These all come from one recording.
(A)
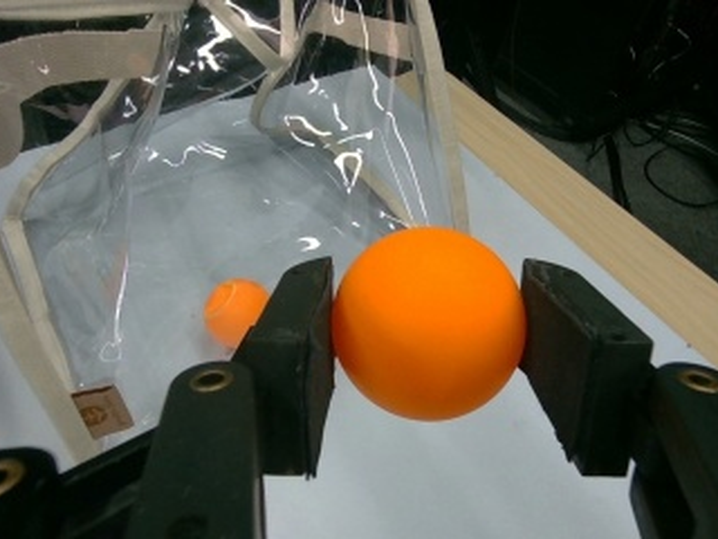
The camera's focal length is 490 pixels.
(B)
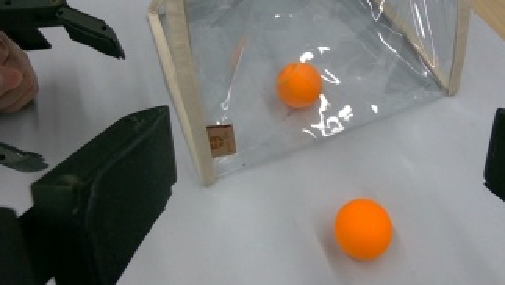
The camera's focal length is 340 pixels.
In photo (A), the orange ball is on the left.
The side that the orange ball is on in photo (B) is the right.
